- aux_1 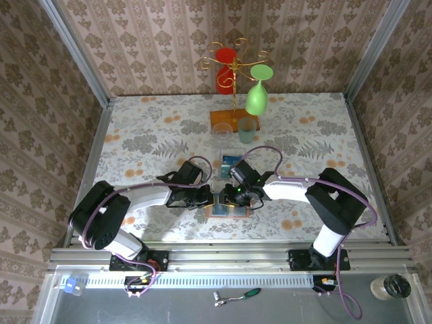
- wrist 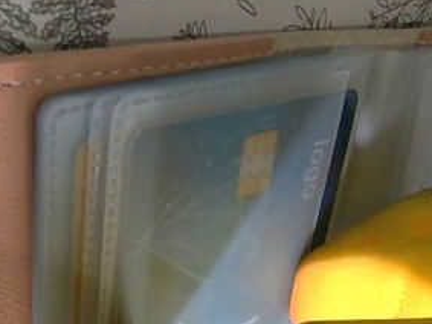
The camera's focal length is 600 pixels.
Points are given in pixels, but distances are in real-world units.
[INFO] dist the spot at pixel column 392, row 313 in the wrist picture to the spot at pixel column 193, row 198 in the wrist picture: 2 inches
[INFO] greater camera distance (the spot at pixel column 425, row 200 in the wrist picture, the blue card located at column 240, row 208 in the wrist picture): the spot at pixel column 425, row 200 in the wrist picture
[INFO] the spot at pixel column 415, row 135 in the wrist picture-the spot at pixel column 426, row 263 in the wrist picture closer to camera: the spot at pixel column 426, row 263 in the wrist picture
